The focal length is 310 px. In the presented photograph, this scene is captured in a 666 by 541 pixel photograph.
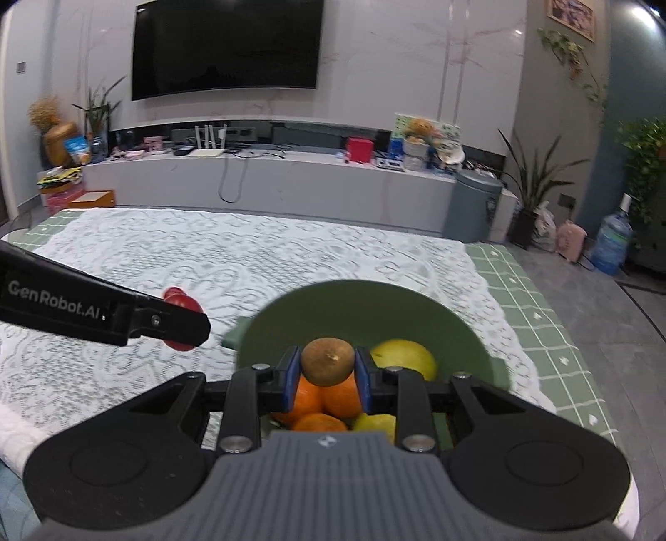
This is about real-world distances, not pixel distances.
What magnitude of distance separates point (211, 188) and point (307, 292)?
1.551 m

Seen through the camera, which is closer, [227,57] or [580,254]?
[227,57]

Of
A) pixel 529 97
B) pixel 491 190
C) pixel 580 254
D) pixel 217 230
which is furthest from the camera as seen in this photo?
pixel 580 254

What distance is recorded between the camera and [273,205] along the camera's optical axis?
1638mm

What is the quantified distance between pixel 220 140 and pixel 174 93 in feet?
1.454

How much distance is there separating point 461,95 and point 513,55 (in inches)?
18.74

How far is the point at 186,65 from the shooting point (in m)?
1.353

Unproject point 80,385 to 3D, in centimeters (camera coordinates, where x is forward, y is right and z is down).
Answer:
(23.6, -25.8, 11.0)

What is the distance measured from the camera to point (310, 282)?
1.416 feet

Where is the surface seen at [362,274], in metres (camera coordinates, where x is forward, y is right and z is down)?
(0.461, 0.051, -0.009)

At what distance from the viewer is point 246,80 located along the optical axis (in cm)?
141.3

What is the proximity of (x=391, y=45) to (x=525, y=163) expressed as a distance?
102.7 centimetres

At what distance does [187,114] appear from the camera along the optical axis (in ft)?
5.243

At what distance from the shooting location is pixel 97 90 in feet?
4.664

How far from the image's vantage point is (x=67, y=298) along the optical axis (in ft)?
0.225

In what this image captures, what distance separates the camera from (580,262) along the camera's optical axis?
159.1 centimetres

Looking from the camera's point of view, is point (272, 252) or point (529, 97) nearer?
point (272, 252)

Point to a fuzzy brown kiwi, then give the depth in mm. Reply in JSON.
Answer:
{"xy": [328, 360], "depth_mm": 132}
